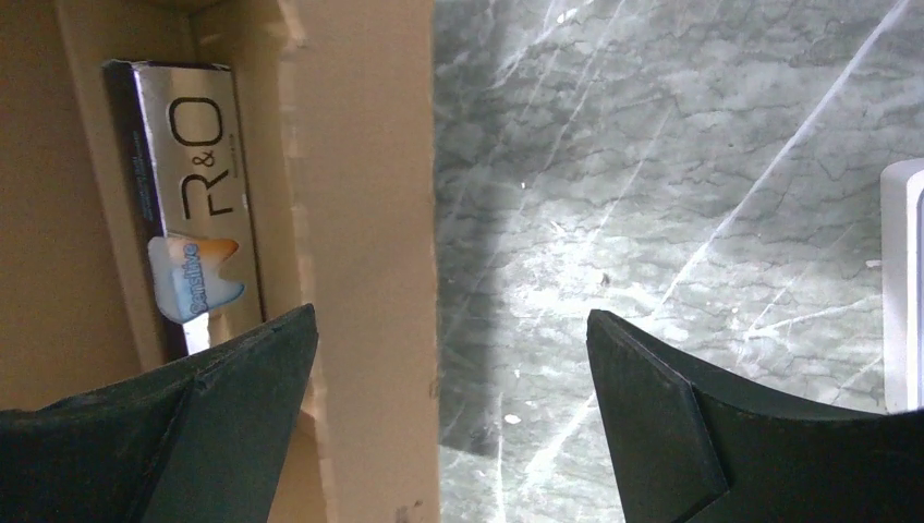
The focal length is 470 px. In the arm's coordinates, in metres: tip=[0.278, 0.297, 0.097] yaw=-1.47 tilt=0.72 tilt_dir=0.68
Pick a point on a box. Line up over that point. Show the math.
Box: pixel (325, 59)
Going straight down, the gripper lands at: (536, 253)
Gap right in the picture ≈ -0.036 m
Gap up in the picture ≈ 0.078 m
Picture right, in the arm's axes = (cos(yaw), sin(yaw)) = (cos(-1.47), sin(-1.47)) = (0.101, -0.995)
Picture up, in the arm's axes = (-sin(yaw), cos(yaw)) = (0.995, 0.101)
Move = gap right × picture right + gap up × picture up = -0.036 × (0.101, -0.995) + 0.078 × (0.995, 0.101) = (0.074, 0.044) m
Goal = tip + move = (0.278, 0.297) + (0.074, 0.044) = (0.352, 0.341) m
Length of the move = √(0.074² + 0.044²) = 0.086 m
Lined up to begin with (within 0.02 m)? 0.086 ≥ 0.02, so no
